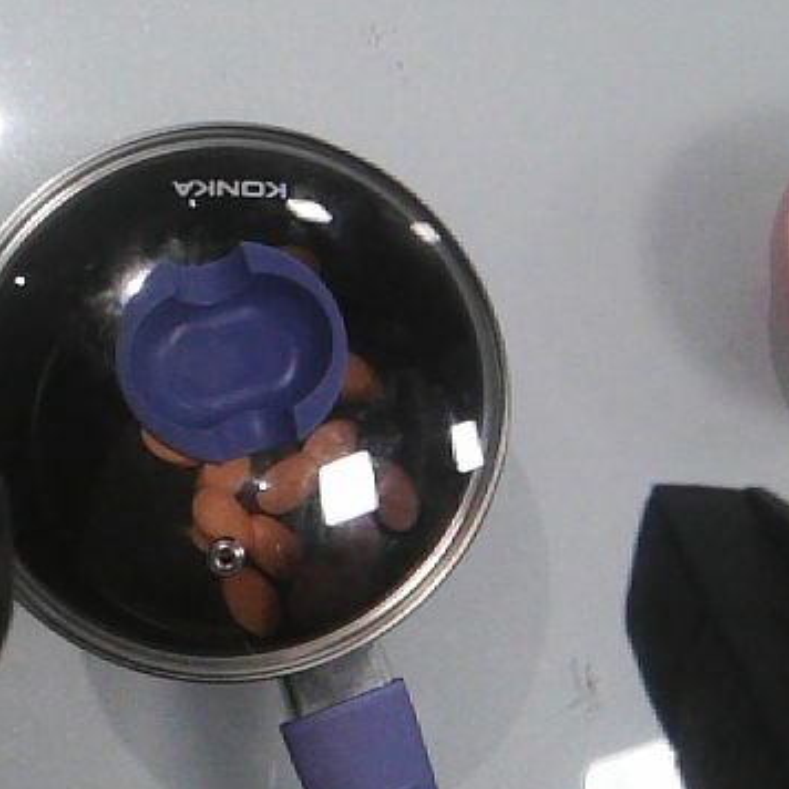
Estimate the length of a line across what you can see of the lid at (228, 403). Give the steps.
Real size ≈ 17.0 cm
Edges: (94, 159), (360, 642)
Size in pixels = √((360 − 94)² + (642 − 159)²) = 551 px
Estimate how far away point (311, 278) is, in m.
0.293
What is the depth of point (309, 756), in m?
0.317
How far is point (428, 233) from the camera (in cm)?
34.4
